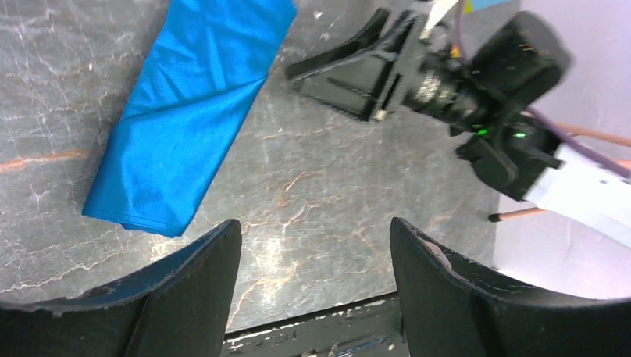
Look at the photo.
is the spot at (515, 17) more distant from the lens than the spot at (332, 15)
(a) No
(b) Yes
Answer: a
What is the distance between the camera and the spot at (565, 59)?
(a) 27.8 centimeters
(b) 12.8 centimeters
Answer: a
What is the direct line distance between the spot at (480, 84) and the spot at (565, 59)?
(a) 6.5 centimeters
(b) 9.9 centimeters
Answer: a
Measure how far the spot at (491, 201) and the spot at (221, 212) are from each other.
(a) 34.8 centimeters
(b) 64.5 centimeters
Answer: b
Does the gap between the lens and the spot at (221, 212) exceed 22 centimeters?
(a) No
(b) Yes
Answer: b
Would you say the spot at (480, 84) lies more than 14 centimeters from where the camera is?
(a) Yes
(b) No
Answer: a
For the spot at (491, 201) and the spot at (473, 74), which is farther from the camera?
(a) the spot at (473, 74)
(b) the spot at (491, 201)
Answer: b
